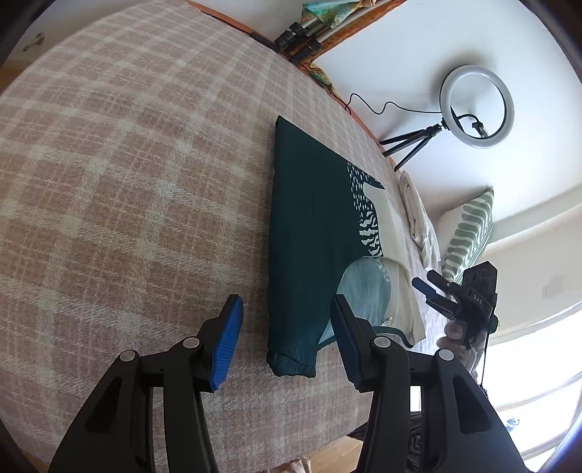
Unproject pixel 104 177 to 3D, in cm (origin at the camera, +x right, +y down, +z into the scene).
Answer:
(-10.4, -3.6, 9.2)

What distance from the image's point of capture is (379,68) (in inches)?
14.96

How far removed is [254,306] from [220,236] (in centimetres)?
5.0

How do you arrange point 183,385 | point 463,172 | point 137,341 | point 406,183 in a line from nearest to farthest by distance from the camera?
point 183,385, point 137,341, point 406,183, point 463,172

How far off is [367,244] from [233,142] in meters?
0.157

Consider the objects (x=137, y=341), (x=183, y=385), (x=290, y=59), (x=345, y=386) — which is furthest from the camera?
(x=290, y=59)

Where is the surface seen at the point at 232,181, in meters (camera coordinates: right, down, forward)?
(-0.040, -0.044, 0.156)

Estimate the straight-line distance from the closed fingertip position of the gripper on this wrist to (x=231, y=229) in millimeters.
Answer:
57

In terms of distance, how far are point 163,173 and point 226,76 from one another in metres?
0.154

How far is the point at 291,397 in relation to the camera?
5.14 inches

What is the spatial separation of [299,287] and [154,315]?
0.091 m

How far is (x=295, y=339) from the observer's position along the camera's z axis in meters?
0.128

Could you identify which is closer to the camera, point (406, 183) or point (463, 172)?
point (406, 183)

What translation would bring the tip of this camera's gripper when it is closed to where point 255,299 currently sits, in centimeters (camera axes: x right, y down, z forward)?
(-2.0, 0.2, 1.0)

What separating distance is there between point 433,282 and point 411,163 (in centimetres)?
57.1

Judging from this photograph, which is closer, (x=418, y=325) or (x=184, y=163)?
(x=184, y=163)

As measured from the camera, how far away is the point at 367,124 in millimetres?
552

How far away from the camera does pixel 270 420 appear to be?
0.114 m

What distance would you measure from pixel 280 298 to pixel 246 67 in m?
0.280

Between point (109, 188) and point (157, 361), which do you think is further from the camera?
point (109, 188)

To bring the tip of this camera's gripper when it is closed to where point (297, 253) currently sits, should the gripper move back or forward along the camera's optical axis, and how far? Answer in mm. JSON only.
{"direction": "forward", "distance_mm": 25}

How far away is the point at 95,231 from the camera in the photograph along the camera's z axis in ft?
0.275

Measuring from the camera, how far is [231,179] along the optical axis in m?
0.155

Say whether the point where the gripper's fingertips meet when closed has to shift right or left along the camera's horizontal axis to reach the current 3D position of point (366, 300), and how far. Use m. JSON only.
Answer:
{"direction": "right", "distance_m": 0.071}

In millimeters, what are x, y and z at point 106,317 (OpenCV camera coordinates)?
(-87, 37, 77)

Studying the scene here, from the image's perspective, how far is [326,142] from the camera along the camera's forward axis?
291mm

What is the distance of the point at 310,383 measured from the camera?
145 mm
